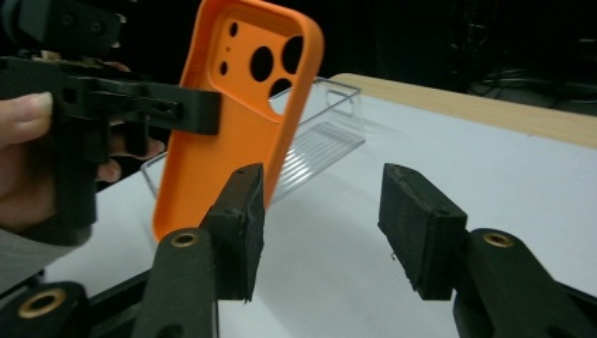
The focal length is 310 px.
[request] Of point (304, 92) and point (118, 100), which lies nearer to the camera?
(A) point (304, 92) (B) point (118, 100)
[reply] (A) point (304, 92)
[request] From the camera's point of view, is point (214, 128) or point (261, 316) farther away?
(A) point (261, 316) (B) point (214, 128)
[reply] (A) point (261, 316)
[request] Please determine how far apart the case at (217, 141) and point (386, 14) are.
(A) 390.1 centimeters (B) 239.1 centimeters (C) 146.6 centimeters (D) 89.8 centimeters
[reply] (C) 146.6 centimeters
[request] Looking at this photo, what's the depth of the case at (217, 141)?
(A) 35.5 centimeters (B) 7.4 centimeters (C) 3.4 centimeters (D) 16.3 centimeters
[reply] (D) 16.3 centimeters
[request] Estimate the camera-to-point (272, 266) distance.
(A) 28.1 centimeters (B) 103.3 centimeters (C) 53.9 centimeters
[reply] (A) 28.1 centimeters
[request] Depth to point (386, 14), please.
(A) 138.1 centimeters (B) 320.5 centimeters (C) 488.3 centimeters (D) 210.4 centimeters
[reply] (A) 138.1 centimeters
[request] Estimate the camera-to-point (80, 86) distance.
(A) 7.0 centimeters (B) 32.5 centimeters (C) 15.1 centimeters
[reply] (C) 15.1 centimeters
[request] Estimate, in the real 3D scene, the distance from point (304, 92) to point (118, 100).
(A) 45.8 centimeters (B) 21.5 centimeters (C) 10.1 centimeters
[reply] (C) 10.1 centimeters
